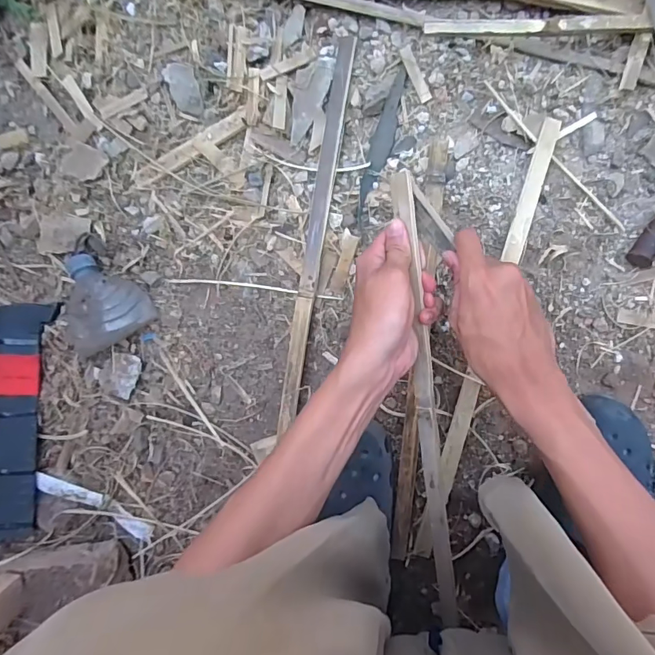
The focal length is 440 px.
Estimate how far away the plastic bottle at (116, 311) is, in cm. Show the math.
Opposite edges: (87, 253), (87, 357)
Actual size ≈ 13.0 cm
Size in the image = 357 − 253 = 104 px
Distance from the camera = focal length × actual size / size in the image = 440 × 13.0 / 104 = 55.0 cm
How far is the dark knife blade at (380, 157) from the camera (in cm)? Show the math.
Opposite edges: (406, 75), (355, 217)
Actual size ≈ 17.5 cm
Size in the image = √((406 − 355)² + (217 − 75)²) = 151 px
Distance from the camera = focal length × actual size / size in the image = 440 × 17.5 / 151 = 51.0 cm
